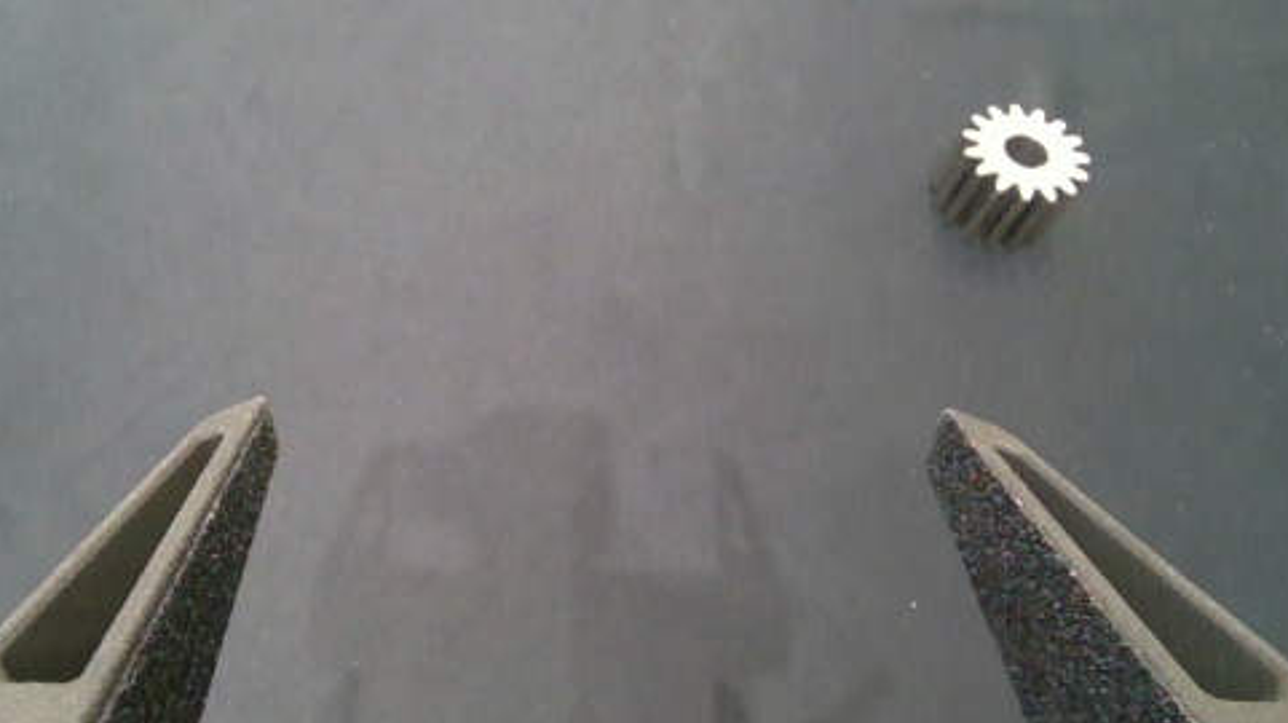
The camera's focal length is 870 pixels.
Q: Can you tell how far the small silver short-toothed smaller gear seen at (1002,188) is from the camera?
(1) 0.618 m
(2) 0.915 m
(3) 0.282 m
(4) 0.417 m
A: 3
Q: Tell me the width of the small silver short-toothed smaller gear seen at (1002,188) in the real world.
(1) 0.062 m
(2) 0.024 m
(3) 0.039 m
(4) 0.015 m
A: 3
